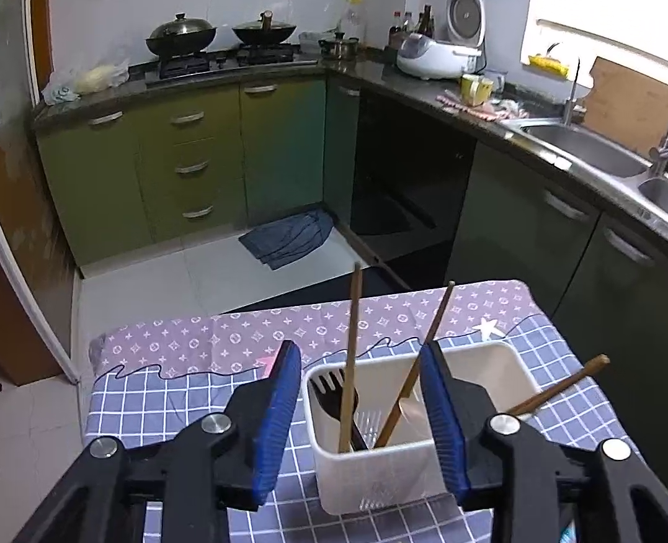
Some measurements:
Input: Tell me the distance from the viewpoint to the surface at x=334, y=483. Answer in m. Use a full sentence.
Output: Relative to the camera, the surface at x=334, y=483 sits at a depth of 0.2 m.
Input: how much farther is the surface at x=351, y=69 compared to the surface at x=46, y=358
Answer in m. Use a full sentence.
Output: Relative to the camera, the surface at x=351, y=69 is deeper than the surface at x=46, y=358 by 0.4 m.
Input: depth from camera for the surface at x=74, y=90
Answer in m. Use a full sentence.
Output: From the viewpoint of this photo, the surface at x=74, y=90 is 1.2 m away.
